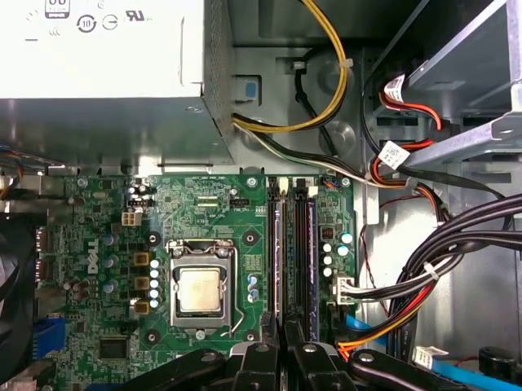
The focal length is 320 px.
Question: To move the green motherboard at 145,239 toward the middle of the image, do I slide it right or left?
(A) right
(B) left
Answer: (A) right

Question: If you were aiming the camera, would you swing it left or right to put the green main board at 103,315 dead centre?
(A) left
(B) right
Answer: (A) left

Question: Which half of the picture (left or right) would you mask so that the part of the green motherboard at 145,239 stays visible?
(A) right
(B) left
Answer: (A) right

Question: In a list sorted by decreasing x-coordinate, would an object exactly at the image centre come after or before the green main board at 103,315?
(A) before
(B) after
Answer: (A) before

